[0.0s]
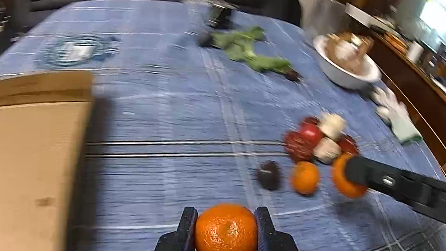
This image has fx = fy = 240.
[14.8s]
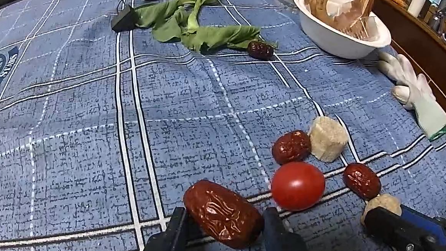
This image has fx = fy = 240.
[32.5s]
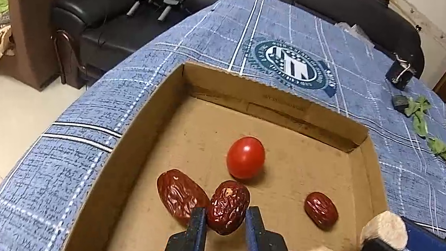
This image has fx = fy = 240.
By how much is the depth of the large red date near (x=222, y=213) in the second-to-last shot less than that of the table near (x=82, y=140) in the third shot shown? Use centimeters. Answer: 5.0 centimetres.
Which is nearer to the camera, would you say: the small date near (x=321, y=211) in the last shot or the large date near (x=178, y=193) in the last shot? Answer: The large date.
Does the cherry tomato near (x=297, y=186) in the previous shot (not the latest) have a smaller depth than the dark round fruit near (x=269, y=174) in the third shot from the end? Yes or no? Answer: Yes.
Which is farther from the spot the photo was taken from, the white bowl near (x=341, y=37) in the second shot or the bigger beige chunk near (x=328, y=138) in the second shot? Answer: The white bowl.
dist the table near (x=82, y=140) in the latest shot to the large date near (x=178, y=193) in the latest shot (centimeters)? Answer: 9.5 centimetres.
